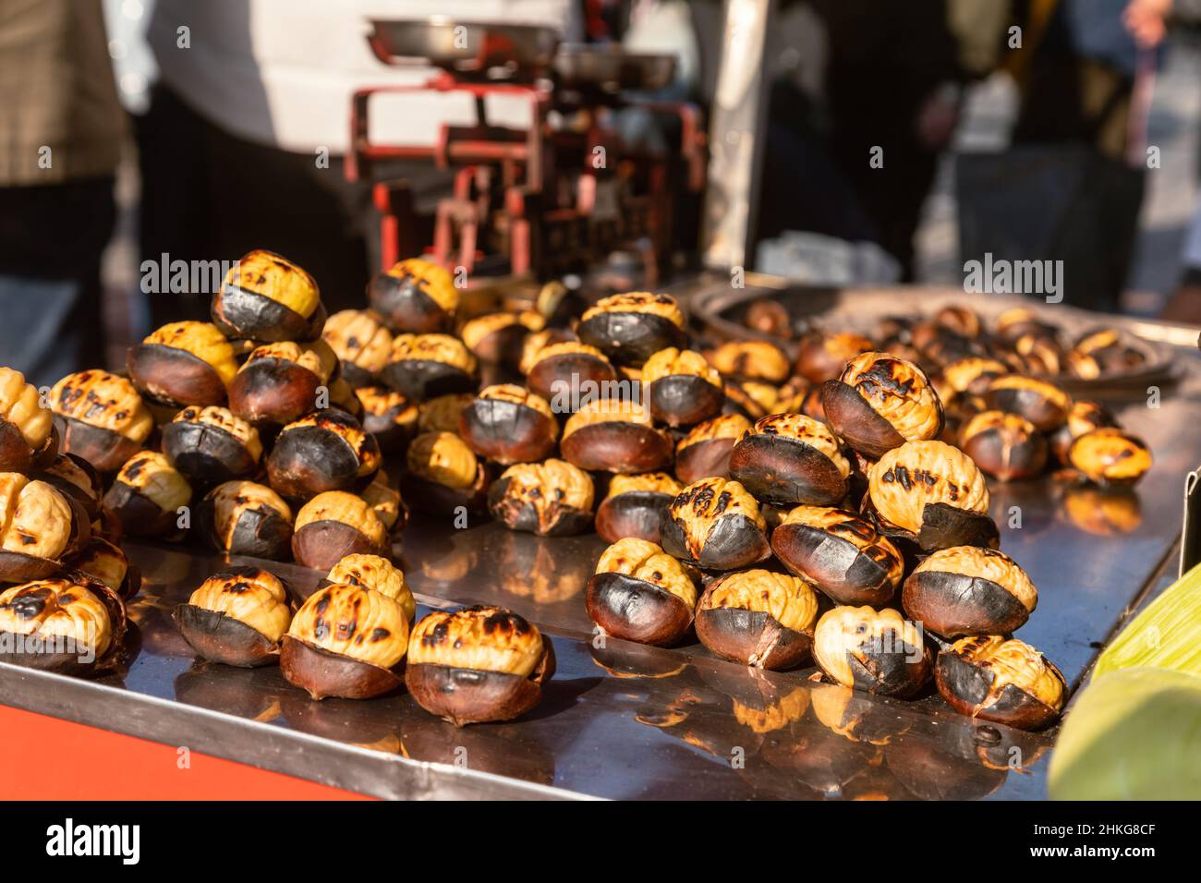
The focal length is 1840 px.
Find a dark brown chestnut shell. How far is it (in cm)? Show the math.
Location: (636, 610)
Edges: (587, 591), (688, 627)
Size in pixels = sqrt((688 - 587)^2 + (627 - 591)^2) = 107 px
True size ≈ 3.1 cm
Distance = focal length * true size / size in pixels = 1840 * 3.1 / 107 = 53.3 cm
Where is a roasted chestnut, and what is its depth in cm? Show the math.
Location: (477, 664)
Edges: (407, 664), (553, 664)
Size in pixels = 553 - 407 = 146 px
True size ≈ 3.8 cm
Distance = focal length * true size / size in pixels = 1840 * 3.8 / 146 = 47.9 cm
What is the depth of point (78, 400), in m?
0.582
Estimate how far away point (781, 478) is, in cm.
52.4
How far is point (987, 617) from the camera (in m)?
0.501
